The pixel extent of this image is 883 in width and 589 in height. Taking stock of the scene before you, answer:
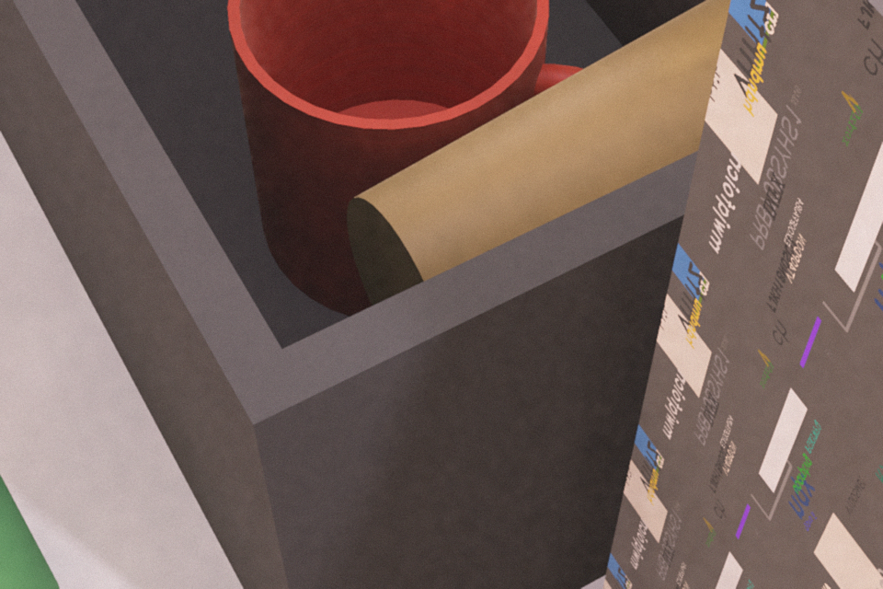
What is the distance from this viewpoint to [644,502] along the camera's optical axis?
1.046ft

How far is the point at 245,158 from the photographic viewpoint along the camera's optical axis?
0.510 meters

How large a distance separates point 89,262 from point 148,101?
0.107 m

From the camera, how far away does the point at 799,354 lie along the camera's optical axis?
0.757 feet

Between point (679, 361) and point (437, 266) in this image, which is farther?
point (437, 266)

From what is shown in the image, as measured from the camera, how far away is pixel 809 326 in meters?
0.224

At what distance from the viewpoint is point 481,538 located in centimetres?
37.0

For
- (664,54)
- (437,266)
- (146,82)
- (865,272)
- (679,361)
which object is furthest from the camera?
(146,82)

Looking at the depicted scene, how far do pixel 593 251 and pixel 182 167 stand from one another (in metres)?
0.244

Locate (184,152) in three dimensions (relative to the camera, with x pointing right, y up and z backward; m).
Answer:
(-0.080, 0.044, -0.511)

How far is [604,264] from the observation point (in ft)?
0.967

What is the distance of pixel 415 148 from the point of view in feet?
1.338

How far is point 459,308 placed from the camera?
285 mm

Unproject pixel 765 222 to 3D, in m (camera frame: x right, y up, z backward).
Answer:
(0.044, 0.010, -0.223)

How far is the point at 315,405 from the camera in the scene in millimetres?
280

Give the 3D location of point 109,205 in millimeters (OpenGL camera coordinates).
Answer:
(-66, 18, -326)

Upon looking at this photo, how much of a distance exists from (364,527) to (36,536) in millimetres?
150

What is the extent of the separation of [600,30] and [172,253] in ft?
0.909

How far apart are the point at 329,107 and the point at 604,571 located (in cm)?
17.0

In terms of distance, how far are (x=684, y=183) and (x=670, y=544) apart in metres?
0.070

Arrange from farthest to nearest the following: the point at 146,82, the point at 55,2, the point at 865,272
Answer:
the point at 146,82
the point at 55,2
the point at 865,272

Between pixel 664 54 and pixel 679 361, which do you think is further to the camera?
pixel 664 54
